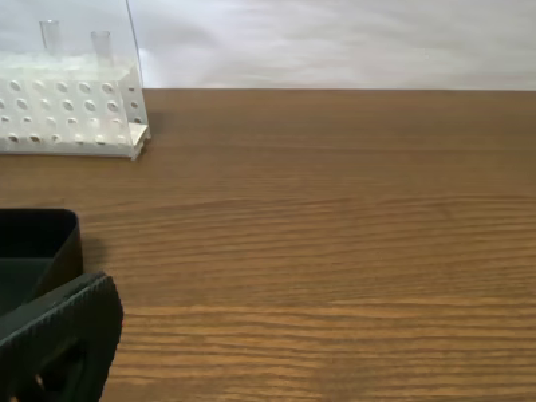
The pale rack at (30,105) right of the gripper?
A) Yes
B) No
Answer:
B)
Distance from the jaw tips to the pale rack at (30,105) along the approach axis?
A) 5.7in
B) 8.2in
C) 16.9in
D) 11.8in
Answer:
D)
